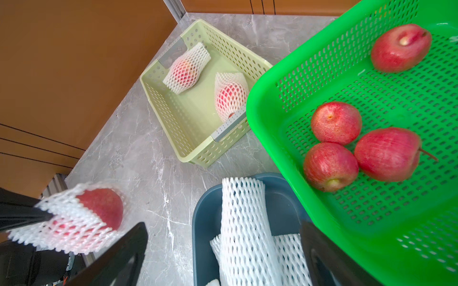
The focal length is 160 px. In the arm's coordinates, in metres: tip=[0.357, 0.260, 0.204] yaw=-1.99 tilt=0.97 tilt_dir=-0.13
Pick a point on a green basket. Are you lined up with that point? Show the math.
Green basket: at (392, 223)
Going straight down, the gripper lands at: (263, 227)
Offset right in the picture: about 0.147 m
Offset up in the picture: about 0.005 m
Picture right, in the arm's axes = (cos(yaw), sin(yaw)) = (cos(-1.99), sin(-1.99)) = (-0.407, -0.913)
Picture up, in the arm's axes = (-sin(yaw), cos(yaw)) = (0.913, -0.407)
Move = offset right * picture right + offset up * picture up = 0.147 * (-0.407, -0.913) + 0.005 * (0.913, -0.407) = (-0.055, -0.136) m
Goal = tip + move = (0.357, 0.260) + (-0.055, -0.136) = (0.302, 0.124) m
Length of the move = sqrt((-0.055)^2 + (-0.136)^2) = 0.147 m
Lined up (within 0.02 m)? 0.147 >= 0.02, so no
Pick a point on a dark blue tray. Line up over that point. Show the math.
Dark blue tray: at (287, 213)
Going straight down, the gripper lands at: (263, 227)
Offset right in the picture: about 0.026 m
Offset up in the picture: about 0.017 m
Picture right, in the arm's axes = (cos(yaw), sin(yaw)) = (cos(-1.99), sin(-1.99)) = (-0.407, -0.913)
Picture up, in the arm's axes = (-sin(yaw), cos(yaw)) = (0.913, -0.407)
Move = offset right * picture right + offset up * picture up = 0.026 * (-0.407, -0.913) + 0.017 * (0.913, -0.407) = (0.005, -0.031) m
Goal = tip + move = (0.357, 0.260) + (0.005, -0.031) = (0.362, 0.229) m
Length of the move = sqrt(0.005^2 + (-0.031)^2) = 0.031 m
Lined up before the move (within 0.02 m)? 0.031 >= 0.02, so no
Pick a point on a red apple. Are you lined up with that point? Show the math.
Red apple: at (401, 48)
Going straight down, the gripper lands at: (263, 227)
Offset right in the picture: about 0.209 m
Offset up in the picture: about 0.210 m
Picture right, in the arm's axes = (cos(yaw), sin(yaw)) = (cos(-1.99), sin(-1.99)) = (-0.407, -0.913)
Picture up, in the arm's axes = (-sin(yaw), cos(yaw)) = (0.913, -0.407)
Move = offset right * picture right + offset up * picture up = 0.209 * (-0.407, -0.913) + 0.210 * (0.913, -0.407) = (0.107, -0.276) m
Goal = tip + move = (0.357, 0.260) + (0.107, -0.276) = (0.464, -0.016) m
Length of the move = sqrt(0.107^2 + (-0.276)^2) = 0.296 m
Lined up (within 0.02 m)? 0.296 >= 0.02, so no
